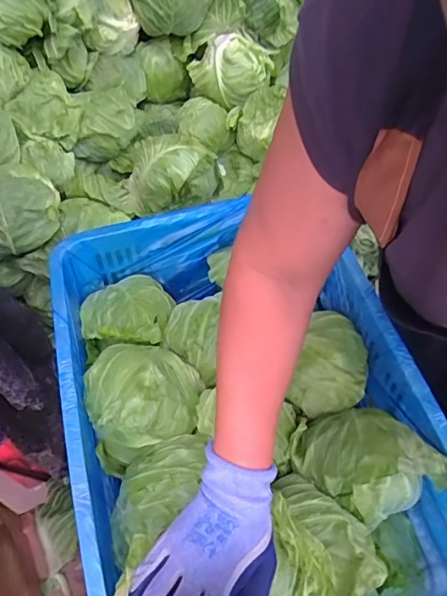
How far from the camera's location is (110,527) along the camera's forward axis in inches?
22.97

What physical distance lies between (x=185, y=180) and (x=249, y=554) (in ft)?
2.293

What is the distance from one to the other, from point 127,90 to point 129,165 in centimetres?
19.3

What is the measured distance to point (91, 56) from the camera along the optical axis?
1093 mm

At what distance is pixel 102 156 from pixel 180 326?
56.8 cm

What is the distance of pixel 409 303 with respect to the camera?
0.346m

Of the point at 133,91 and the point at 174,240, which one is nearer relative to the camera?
the point at 174,240

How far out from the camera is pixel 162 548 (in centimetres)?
43.5

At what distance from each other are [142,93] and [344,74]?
1.058 metres

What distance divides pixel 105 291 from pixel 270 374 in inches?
16.32

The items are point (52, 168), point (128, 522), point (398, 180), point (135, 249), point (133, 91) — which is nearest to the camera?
point (398, 180)

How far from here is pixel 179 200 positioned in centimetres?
96.9

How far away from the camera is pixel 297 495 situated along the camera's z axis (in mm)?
568

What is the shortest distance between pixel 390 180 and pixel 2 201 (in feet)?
2.360

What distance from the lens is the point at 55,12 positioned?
3.074 feet

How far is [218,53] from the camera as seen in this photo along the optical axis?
111.3 cm

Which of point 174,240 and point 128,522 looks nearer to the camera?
point 128,522

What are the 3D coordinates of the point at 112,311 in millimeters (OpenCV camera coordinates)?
(-166, 20, 732)

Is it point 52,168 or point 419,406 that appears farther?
point 52,168

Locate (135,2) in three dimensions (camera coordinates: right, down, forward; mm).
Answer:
(-189, -638, 1072)

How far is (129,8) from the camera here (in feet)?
3.618

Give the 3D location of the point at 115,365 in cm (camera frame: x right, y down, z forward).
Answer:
(-14.1, 8.8, 63.9)

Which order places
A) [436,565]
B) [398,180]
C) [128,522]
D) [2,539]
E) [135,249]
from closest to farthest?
[398,180] → [128,522] → [436,565] → [135,249] → [2,539]
